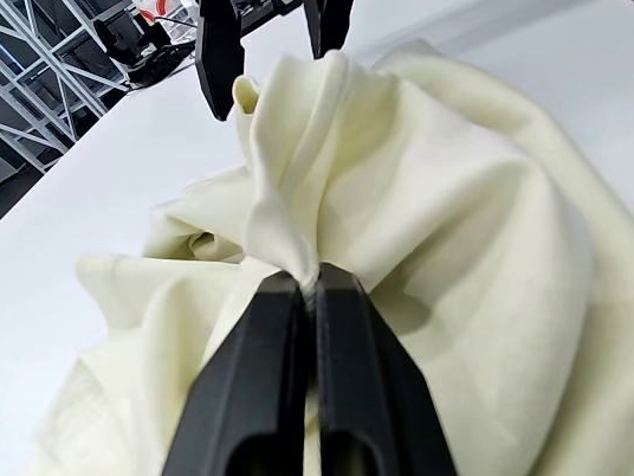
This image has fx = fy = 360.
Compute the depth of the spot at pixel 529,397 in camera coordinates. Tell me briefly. The depth of the spot at pixel 529,397 is 71mm.
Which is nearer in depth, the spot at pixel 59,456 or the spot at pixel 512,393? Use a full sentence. Between the spot at pixel 59,456 and the spot at pixel 512,393, the one more in the foreground is the spot at pixel 512,393.
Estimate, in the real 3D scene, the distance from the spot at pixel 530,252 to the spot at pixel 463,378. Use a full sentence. The Euclidean distance from the spot at pixel 530,252 to the spot at pixel 463,378 measures 33mm.
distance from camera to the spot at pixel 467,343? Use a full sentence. In camera coordinates, the spot at pixel 467,343 has a depth of 84mm.
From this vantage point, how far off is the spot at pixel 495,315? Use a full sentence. The picture puts the spot at pixel 495,315 at a depth of 81mm.
